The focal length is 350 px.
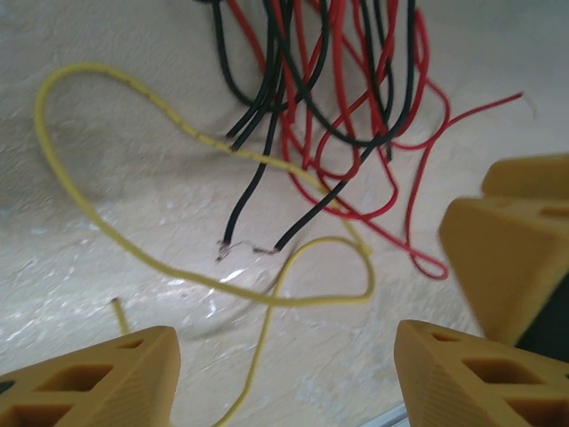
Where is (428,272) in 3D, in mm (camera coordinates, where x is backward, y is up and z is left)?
(-271, -48, -116)

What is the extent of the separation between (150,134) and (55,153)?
0.04m

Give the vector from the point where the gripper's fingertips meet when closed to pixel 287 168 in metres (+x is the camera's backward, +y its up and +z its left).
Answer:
(-0.073, 0.055, -0.002)

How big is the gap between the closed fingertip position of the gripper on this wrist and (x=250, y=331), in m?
0.11

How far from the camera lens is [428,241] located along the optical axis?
26.2cm

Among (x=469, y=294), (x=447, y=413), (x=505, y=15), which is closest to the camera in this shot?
(x=447, y=413)

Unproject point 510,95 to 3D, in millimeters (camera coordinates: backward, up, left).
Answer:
(-281, 95, -189)

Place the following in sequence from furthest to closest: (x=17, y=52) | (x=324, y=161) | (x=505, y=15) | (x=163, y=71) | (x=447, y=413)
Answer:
(x=505, y=15) → (x=324, y=161) → (x=163, y=71) → (x=17, y=52) → (x=447, y=413)

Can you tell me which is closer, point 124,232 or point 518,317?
point 518,317

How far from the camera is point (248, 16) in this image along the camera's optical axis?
6.19 inches

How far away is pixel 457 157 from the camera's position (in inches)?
10.25

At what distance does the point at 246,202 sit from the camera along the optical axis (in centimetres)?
17.6

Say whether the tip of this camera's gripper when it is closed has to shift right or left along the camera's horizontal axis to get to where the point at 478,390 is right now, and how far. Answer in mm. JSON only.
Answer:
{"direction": "right", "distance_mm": 33}

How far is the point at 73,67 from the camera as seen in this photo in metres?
0.13

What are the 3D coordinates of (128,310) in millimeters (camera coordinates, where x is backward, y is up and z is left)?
(-156, -45, 69)

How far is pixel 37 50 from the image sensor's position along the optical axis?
0.397ft

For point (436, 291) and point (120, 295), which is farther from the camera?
point (436, 291)

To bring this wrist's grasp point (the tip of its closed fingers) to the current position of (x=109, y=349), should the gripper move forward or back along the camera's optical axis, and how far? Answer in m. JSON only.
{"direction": "back", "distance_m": 0.017}

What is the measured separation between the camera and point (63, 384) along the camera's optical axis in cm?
7.0

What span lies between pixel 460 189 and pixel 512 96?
92mm

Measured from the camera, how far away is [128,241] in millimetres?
150

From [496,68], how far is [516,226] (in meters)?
0.24

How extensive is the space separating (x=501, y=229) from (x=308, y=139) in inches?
4.35

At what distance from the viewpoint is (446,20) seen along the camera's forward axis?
0.739 feet

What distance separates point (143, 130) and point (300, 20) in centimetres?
9.0

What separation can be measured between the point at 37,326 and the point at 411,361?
0.463 ft

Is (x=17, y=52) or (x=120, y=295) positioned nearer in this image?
(x=17, y=52)
